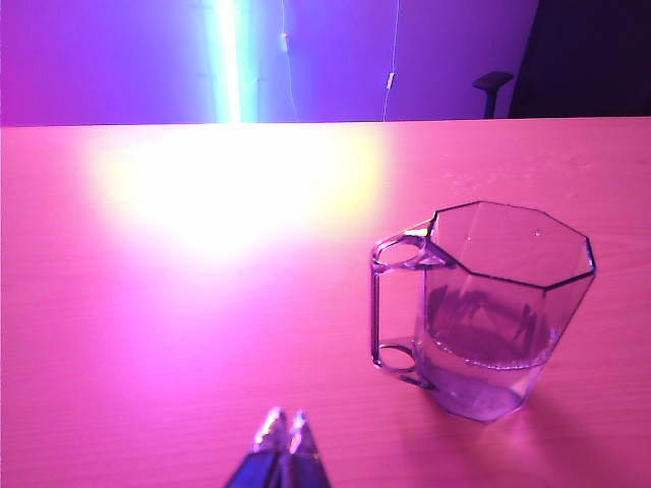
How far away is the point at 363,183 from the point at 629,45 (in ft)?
4.392

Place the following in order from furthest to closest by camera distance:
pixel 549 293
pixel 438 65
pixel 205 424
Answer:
pixel 438 65 → pixel 205 424 → pixel 549 293

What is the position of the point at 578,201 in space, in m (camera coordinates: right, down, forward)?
(0.263, -0.047, 0.501)

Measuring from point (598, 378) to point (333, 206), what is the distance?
278 millimetres

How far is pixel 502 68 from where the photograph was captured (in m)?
1.802

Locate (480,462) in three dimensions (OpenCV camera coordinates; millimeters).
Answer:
(76, 112, 240)

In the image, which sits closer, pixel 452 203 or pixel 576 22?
pixel 452 203

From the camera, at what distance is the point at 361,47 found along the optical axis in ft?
5.575

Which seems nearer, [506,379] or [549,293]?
[549,293]

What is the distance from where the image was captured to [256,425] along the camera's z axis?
0.256 m

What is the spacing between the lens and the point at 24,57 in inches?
61.00

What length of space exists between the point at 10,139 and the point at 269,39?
3.976 feet

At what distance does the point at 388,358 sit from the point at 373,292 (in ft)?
0.248

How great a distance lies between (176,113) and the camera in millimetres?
1731

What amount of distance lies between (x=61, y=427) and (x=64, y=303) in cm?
11.4

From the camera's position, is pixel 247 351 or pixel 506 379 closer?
pixel 506 379

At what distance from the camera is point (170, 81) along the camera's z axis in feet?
5.467

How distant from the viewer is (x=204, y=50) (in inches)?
64.08

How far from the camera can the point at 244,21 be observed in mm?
1599

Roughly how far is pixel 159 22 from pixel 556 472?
1728 millimetres

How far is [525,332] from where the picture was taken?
21.4 cm

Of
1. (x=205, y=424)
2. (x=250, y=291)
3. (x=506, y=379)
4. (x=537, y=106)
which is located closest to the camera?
(x=506, y=379)

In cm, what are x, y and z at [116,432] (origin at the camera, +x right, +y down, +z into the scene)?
(-11.7, 10.1, 25.0)
